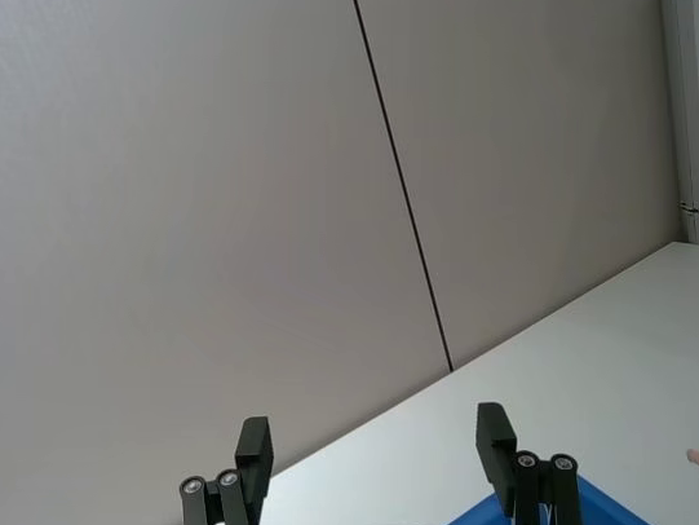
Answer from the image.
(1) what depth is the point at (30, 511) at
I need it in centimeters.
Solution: 44.1 centimeters.
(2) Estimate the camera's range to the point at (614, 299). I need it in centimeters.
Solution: 66.7 centimeters.
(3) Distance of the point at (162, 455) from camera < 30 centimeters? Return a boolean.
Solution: False
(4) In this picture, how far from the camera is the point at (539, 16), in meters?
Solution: 0.593 meters.
